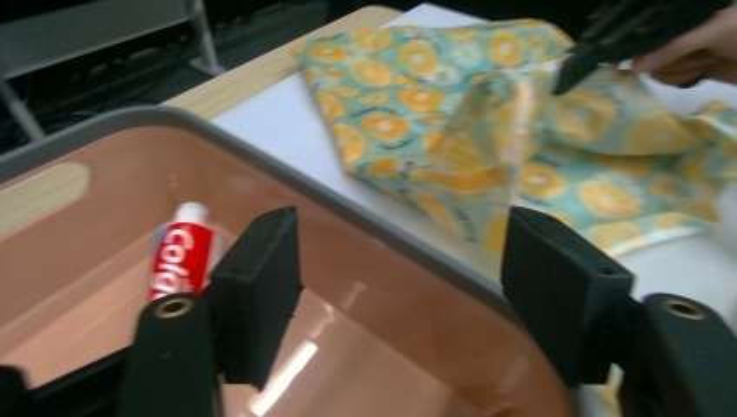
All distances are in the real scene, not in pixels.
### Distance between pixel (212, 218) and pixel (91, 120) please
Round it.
The segment joining pixel (212, 218) and pixel (91, 120) has a length of 0.09 m.

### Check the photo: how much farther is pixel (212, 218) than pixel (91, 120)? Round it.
The additional distance from the camera to pixel (212, 218), beyond pixel (91, 120), is 0.06 m.

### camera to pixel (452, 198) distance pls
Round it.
Pixel (452, 198) appears at a camera distance of 0.25 m.

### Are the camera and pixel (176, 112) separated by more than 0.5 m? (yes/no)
No.

